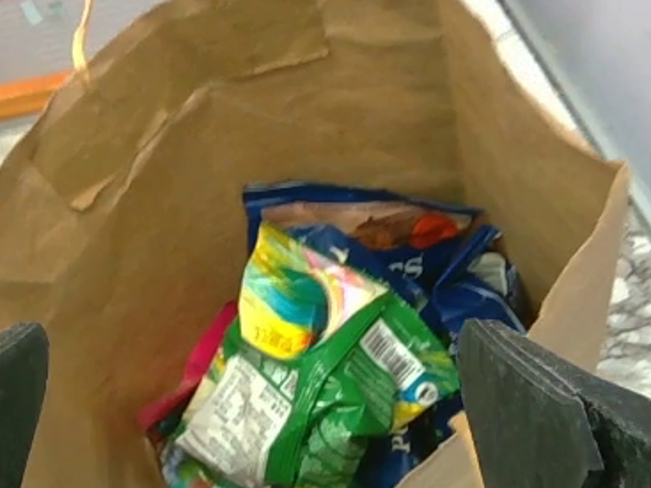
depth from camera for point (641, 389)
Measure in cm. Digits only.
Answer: 47.3
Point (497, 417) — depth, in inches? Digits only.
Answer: 5.1
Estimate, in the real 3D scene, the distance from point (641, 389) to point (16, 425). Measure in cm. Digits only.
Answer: 44.2
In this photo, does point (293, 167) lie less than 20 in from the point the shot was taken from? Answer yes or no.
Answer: yes
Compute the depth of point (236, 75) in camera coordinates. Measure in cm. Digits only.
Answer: 33.3
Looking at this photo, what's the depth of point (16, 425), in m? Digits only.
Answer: 0.127
